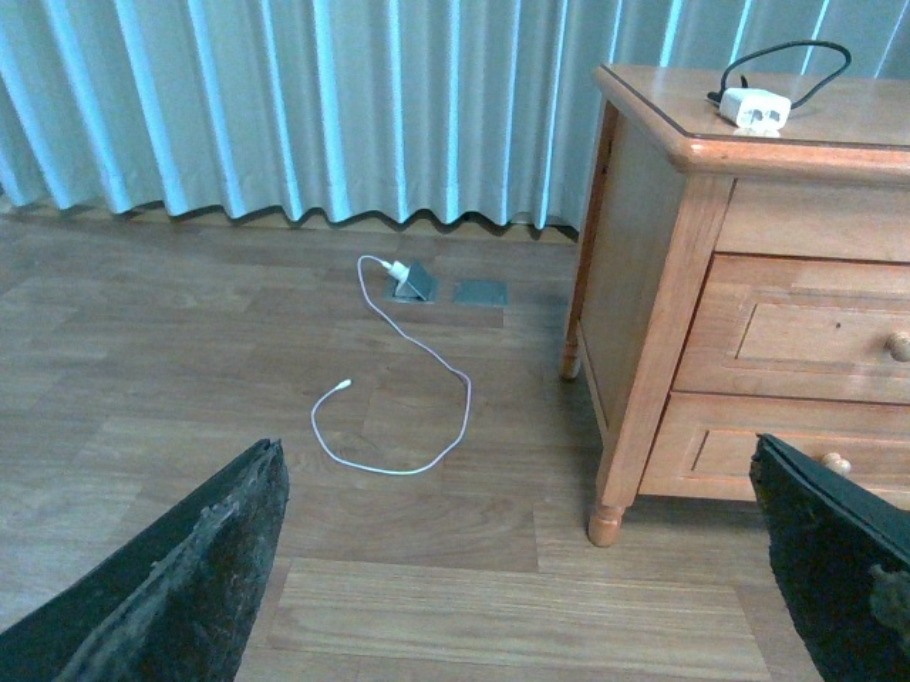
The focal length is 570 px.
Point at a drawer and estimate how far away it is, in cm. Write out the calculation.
Location: (788, 327)
Edges: (695, 322), (893, 334)
Size in the image = √((893 − 695)² + (334 − 322)²) = 198 px
True size ≈ 18.1 cm
Distance = focal length × true size / size in the image = 570 × 18.1 / 198 = 52.1 cm
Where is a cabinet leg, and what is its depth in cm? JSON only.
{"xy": [605, 522], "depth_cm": 68.5}
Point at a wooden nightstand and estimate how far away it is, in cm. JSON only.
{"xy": [741, 309], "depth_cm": 49.9}
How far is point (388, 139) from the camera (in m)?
1.43
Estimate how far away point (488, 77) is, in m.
1.36
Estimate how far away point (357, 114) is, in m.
1.42
